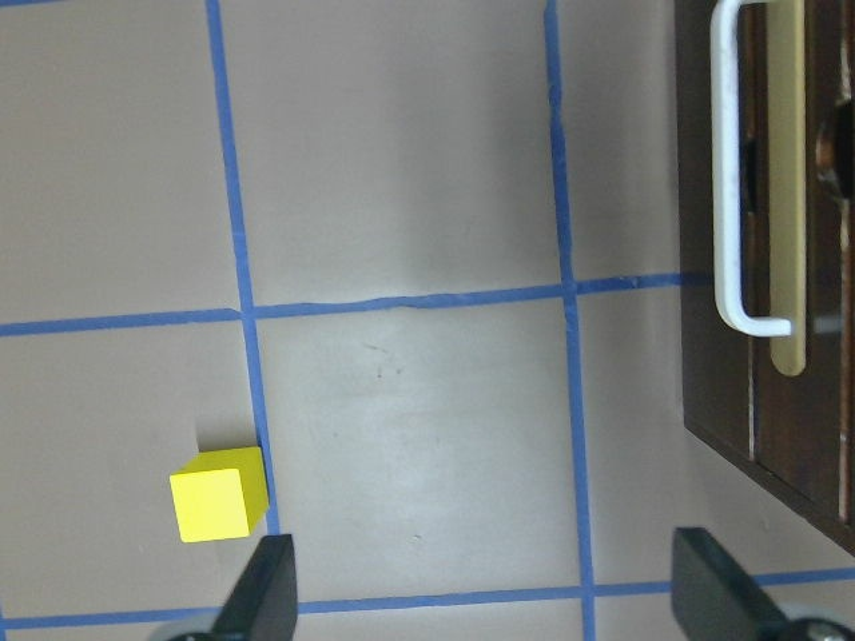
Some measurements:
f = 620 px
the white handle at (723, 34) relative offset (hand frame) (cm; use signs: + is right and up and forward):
12.3, 17.7, 15.0
